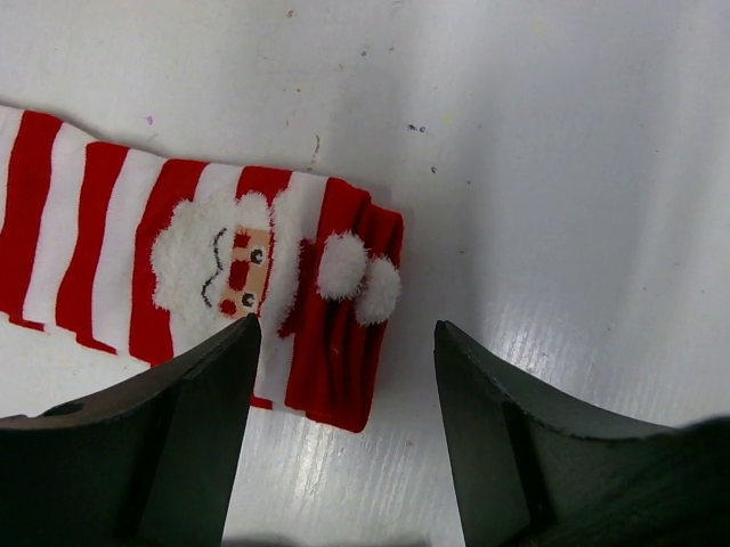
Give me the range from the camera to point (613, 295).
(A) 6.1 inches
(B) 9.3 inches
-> A
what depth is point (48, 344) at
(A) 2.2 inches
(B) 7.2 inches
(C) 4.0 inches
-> B
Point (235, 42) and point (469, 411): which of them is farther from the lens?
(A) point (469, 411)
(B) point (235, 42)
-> B
